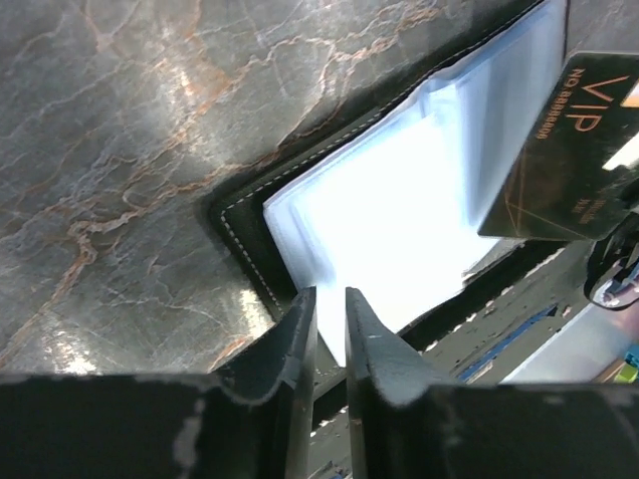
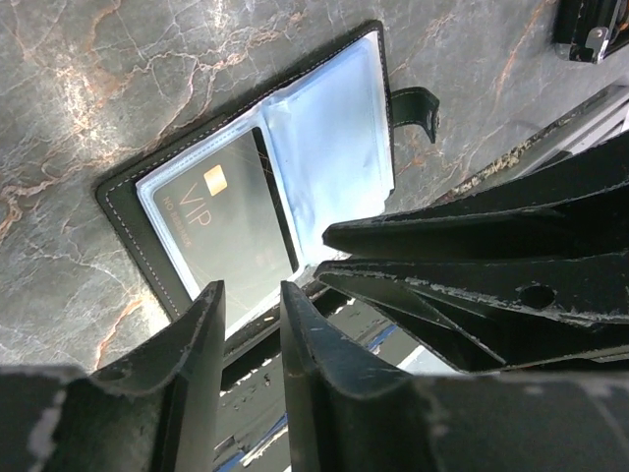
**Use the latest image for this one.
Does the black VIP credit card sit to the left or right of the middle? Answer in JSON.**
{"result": "left"}

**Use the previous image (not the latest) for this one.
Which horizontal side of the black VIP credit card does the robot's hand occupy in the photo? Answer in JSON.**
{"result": "left"}

